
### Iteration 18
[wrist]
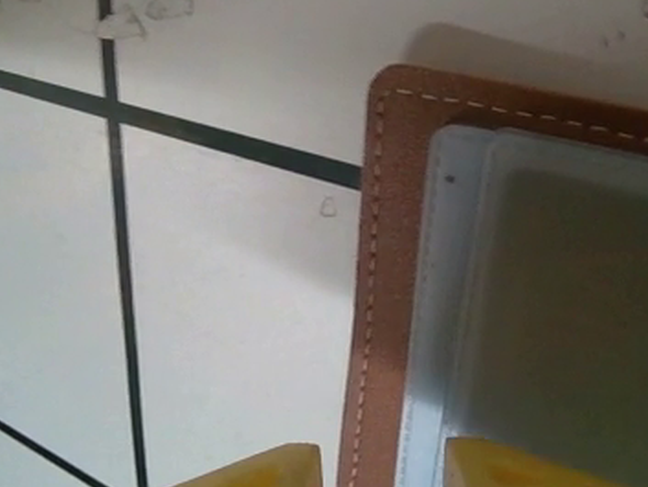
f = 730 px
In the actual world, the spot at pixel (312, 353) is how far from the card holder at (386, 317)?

Straight-line distance, the spot at pixel (312, 353) to the card holder at (386, 317): 2.3 centimetres.

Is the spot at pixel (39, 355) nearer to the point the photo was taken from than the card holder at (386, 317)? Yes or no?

no


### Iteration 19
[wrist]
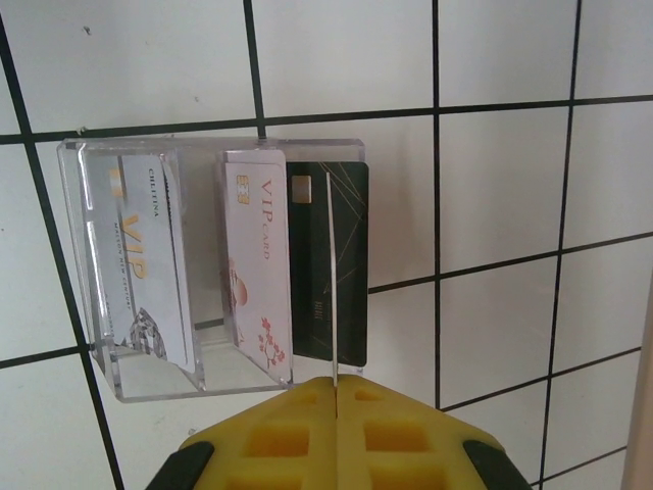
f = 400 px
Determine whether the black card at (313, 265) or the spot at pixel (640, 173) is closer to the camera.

Checking the black card at (313, 265) against the spot at pixel (640, 173), the one with less depth is the black card at (313, 265).

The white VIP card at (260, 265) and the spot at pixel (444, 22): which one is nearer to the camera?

Of the white VIP card at (260, 265) and the spot at pixel (444, 22), the shallower in depth is the white VIP card at (260, 265).

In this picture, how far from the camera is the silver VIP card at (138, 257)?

From the viewpoint of this photo, the silver VIP card at (138, 257) is 16.4 centimetres away.

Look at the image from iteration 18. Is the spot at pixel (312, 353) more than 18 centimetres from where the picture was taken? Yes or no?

no

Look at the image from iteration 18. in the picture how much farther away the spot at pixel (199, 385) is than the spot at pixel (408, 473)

The extra depth of the spot at pixel (199, 385) over the spot at pixel (408, 473) is 3.2 centimetres.

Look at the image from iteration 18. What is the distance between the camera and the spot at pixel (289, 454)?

From where the picture was taken, the spot at pixel (289, 454) is about 8.7 centimetres away.

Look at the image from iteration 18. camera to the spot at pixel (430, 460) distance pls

The distance from the camera to the spot at pixel (430, 460) is 11.3 centimetres.

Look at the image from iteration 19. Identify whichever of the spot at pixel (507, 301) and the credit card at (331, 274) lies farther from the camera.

Between the spot at pixel (507, 301) and the credit card at (331, 274), the object deeper in the scene is the spot at pixel (507, 301).

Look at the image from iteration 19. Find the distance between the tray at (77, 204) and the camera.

The camera sees the tray at (77, 204) at a depth of 18.2 centimetres.

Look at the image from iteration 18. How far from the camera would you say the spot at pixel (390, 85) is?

Relative to the camera, the spot at pixel (390, 85) sits at a depth of 9.9 centimetres.

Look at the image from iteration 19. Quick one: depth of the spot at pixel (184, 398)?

The camera's distance to the spot at pixel (184, 398) comes out to 21.9 centimetres.

